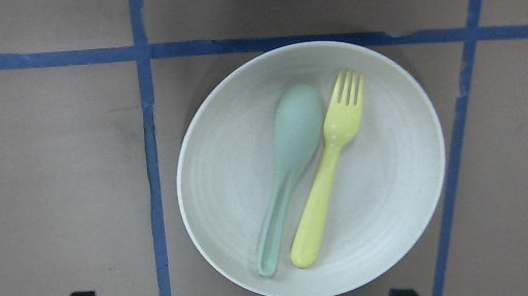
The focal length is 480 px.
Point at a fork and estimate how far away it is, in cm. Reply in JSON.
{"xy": [346, 104], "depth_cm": 34.4}
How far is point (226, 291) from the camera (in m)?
0.410
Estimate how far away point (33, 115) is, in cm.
34.4
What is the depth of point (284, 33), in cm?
34.1
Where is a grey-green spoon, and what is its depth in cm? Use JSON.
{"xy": [300, 111], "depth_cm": 35.0}
